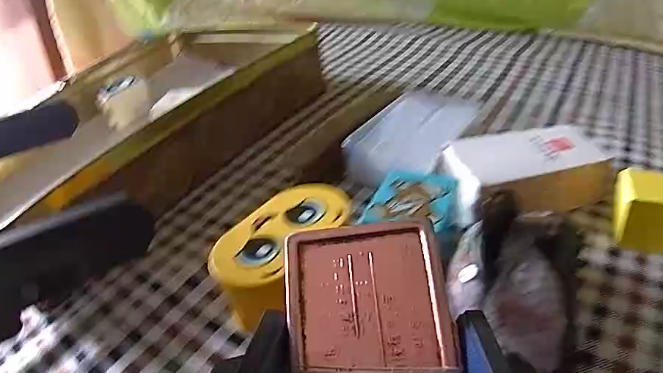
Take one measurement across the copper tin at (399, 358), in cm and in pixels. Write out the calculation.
Physical size ≈ 4.2 cm
Opposite edges: (291, 369), (458, 353)
Apparent size = √((458 - 291)² + (369 - 353)²) = 168 px
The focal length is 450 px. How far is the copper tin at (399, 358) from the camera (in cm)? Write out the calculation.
Distance from the camera = focal length · physical size / apparent size = 450 · 4.2 / 168 = 11.2 cm
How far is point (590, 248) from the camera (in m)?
0.188
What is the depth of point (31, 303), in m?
0.079
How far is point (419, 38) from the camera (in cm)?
44.4
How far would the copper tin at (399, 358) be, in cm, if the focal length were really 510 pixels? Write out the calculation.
Distance from the camera = focal length · physical size / apparent size = 510 · 4.2 / 168 = 12.8 cm
